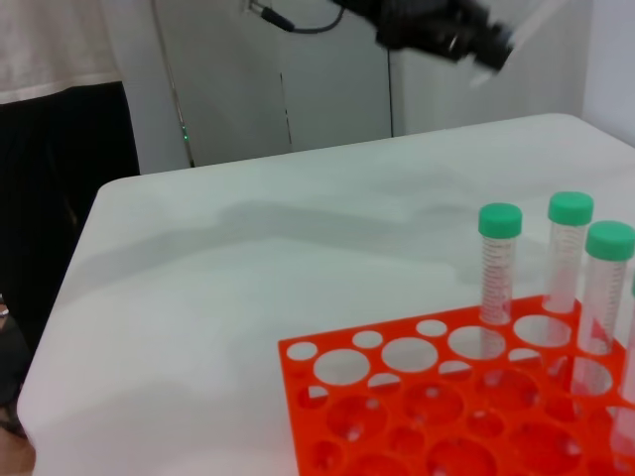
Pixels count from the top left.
Please tell me the depth of pixel x=193, y=312 as seen from the camera. -> 47.8 centimeters
How far is pixel x=228, y=39 from where the picture was taken? -> 170.2 centimeters
Is pixel x=611, y=370 nearer to the camera than pixel x=253, y=330, or the other way round? -> pixel x=611, y=370
Check which of pixel x=40, y=397 and pixel x=570, y=419 is farther from the camera. -> pixel x=40, y=397
How far apart, point to point, are pixel x=570, y=419 and pixel x=40, y=397? -> 33.0 centimeters
